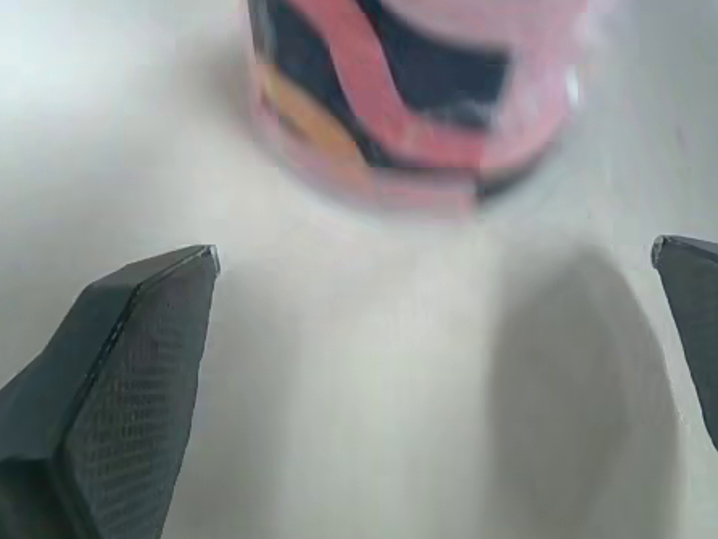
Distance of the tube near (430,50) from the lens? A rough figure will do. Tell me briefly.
The camera is separated from the tube near (430,50) by 8 centimeters.

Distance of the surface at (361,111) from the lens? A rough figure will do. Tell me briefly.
The camera is separated from the surface at (361,111) by 10 centimeters.

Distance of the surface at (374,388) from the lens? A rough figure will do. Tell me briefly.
The camera is separated from the surface at (374,388) by 10 centimeters.

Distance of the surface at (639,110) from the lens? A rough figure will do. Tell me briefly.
The camera is separated from the surface at (639,110) by 13 centimeters.

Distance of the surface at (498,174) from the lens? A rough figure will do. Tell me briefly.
The camera is separated from the surface at (498,174) by 11 centimeters.

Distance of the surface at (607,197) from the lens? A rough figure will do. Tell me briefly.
The camera is separated from the surface at (607,197) by 12 centimeters.

